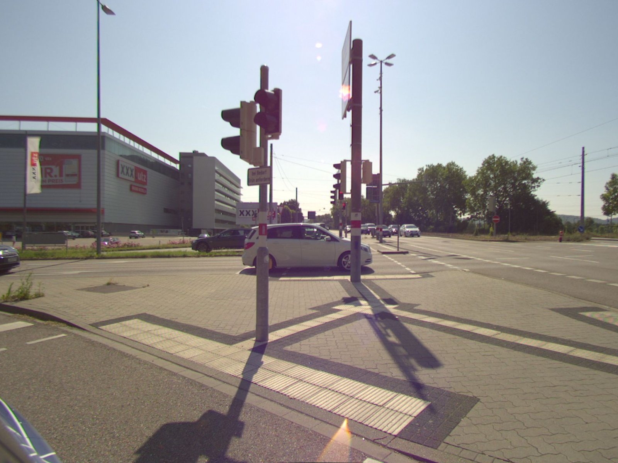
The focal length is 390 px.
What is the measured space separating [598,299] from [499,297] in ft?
5.60

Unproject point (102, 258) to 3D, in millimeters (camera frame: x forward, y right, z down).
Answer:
(18031, -9441, 1209)

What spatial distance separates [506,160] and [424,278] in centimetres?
6726

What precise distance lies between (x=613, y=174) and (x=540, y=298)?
55784 millimetres

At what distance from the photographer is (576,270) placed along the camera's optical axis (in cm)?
1097

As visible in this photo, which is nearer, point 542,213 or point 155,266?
point 155,266

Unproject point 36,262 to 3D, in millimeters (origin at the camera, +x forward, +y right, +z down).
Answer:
(16241, -11188, 1266)

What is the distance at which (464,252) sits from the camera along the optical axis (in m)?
18.5

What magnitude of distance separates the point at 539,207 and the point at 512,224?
5519 millimetres

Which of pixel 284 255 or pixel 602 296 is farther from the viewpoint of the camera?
pixel 284 255

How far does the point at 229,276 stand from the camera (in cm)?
1069

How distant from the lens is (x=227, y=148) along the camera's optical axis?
17.0 ft

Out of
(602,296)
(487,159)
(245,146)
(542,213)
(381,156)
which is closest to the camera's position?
(245,146)

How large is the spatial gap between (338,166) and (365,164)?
0.72m

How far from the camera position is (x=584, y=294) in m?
7.31

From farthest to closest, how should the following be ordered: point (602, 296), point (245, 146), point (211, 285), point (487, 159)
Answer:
point (487, 159), point (211, 285), point (602, 296), point (245, 146)

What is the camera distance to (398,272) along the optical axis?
11778 millimetres

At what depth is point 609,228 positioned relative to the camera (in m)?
48.9

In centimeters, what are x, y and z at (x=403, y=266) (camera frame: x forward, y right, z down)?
(1313, 324, 117)

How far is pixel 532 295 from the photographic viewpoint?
7035 mm

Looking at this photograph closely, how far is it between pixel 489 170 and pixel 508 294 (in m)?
73.3

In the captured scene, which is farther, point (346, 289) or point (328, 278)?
point (328, 278)

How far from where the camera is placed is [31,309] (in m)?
6.90
